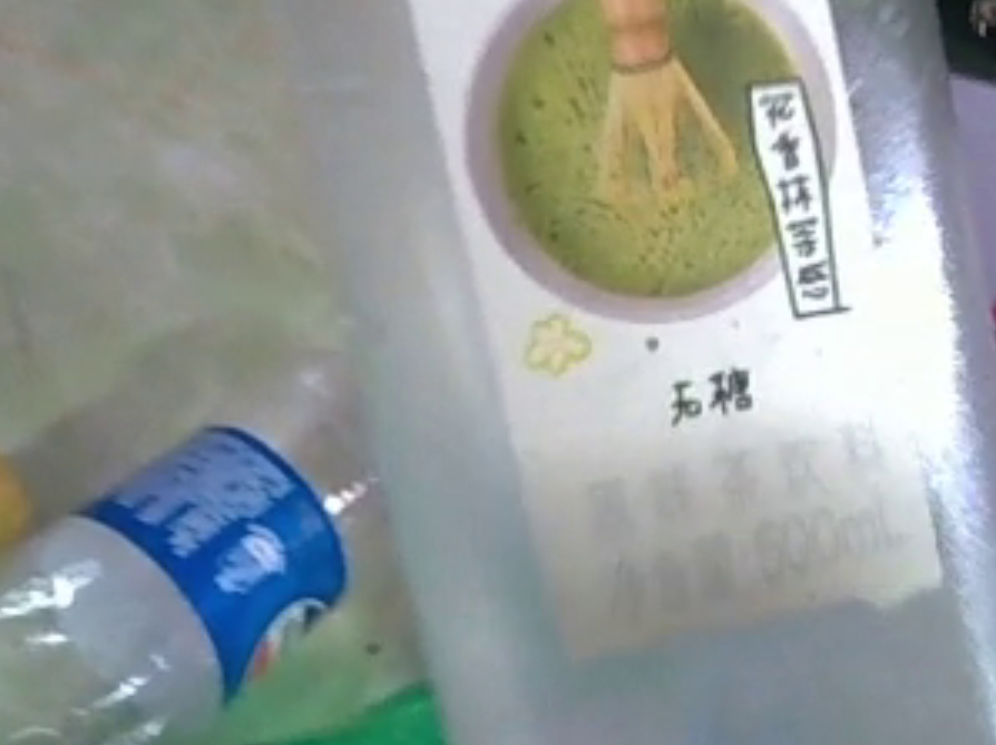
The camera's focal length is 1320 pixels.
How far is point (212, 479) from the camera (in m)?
0.29
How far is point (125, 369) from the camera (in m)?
0.37
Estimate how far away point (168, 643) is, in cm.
27.3
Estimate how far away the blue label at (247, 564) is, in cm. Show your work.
Real size ~ 4.9 cm
Endpoints: (164, 459), (299, 629)
Size in the image = sqrt((299 - 164)**2 + (629 - 459)**2) = 217 px
Distance = focal length * real size / size in the image = 1320 * 4.9 / 217 = 29.8 cm
